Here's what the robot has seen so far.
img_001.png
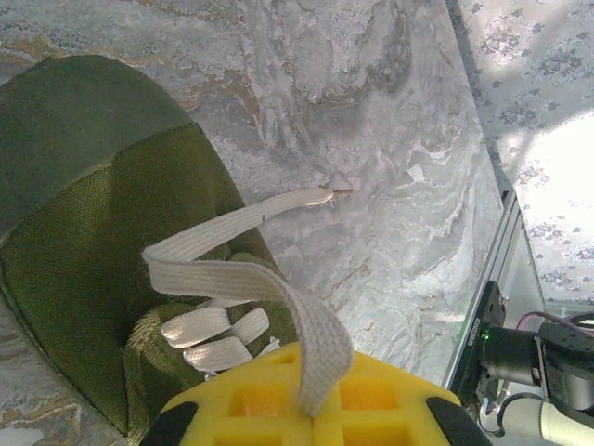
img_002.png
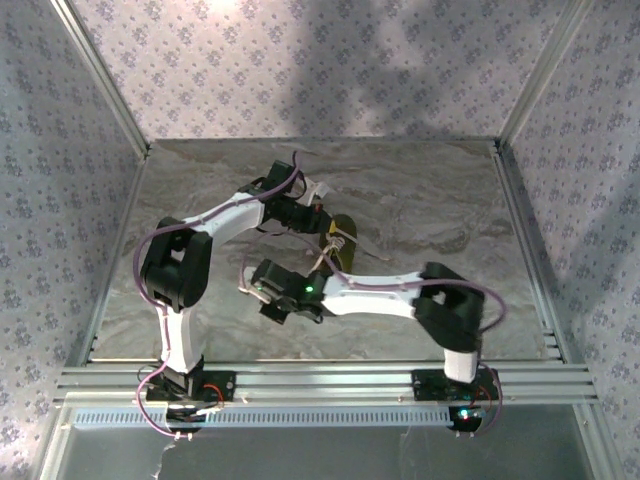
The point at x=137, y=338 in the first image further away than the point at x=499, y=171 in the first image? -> No.
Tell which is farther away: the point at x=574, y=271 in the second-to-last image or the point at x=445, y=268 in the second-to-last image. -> The point at x=574, y=271 in the second-to-last image.
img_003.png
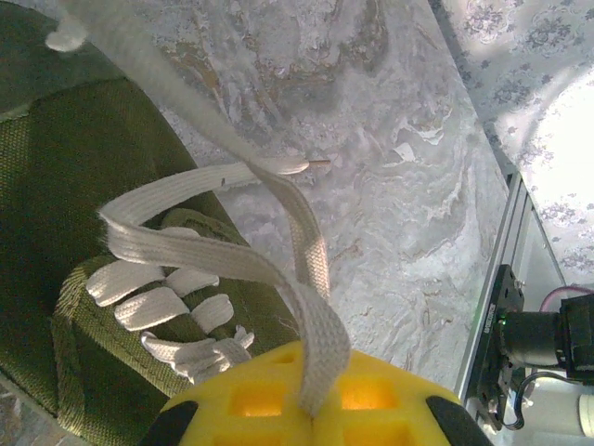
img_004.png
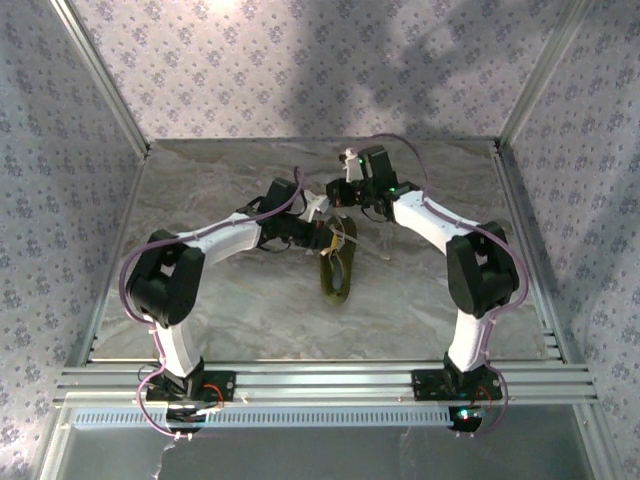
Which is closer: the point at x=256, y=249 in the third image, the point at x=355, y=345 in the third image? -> The point at x=256, y=249 in the third image.
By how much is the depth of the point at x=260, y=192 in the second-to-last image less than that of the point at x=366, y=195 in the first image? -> 8.2 centimeters.
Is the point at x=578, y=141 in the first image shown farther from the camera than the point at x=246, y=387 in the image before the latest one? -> Yes.
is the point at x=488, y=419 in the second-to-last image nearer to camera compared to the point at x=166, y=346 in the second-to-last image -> No.
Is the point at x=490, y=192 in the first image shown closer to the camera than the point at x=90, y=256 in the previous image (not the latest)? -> No.
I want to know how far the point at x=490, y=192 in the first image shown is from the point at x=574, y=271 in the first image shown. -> 29.2 centimeters.
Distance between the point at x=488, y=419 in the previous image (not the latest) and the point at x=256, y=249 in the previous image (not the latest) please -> 33.5 centimeters.
